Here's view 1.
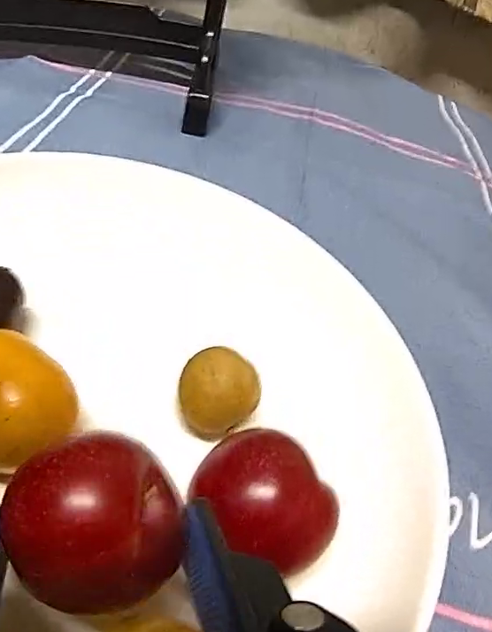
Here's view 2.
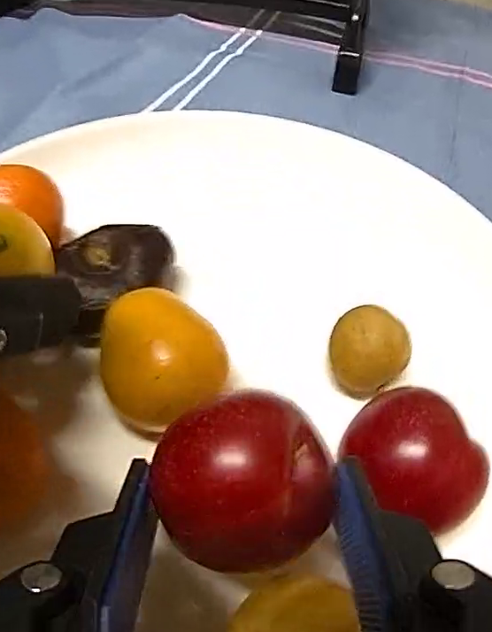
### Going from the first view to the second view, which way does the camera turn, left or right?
Left.

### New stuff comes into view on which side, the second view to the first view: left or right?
Right.

